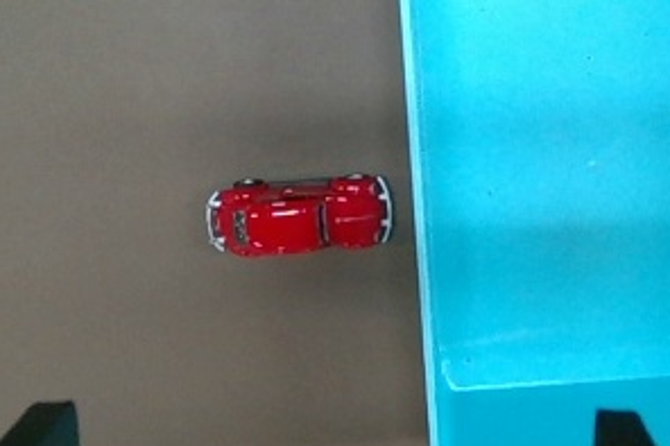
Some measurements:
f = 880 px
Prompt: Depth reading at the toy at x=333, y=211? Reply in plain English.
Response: From the lens, the toy at x=333, y=211 is about 0.54m away.

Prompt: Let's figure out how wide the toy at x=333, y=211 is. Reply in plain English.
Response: Side to side, the width of the toy at x=333, y=211 is about 0.04m.

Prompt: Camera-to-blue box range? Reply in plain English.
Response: From the look of it, the blue box is 0.56m from the camera.

